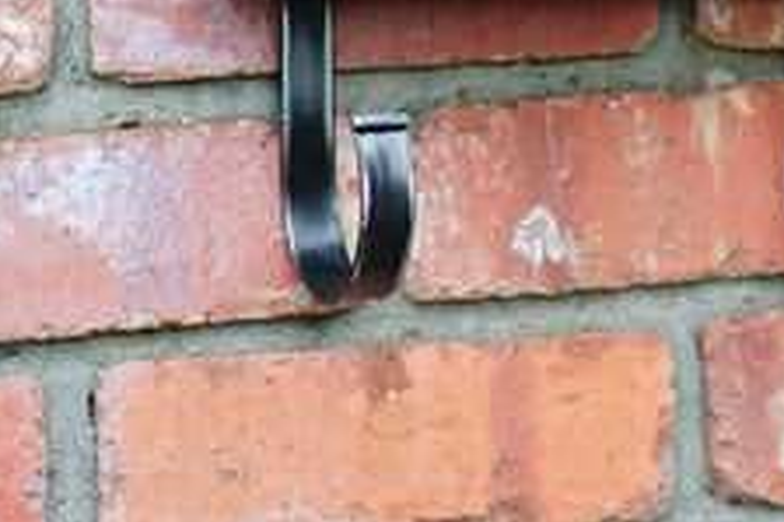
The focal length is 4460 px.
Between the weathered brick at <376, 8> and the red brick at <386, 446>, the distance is fifteen centimetres.
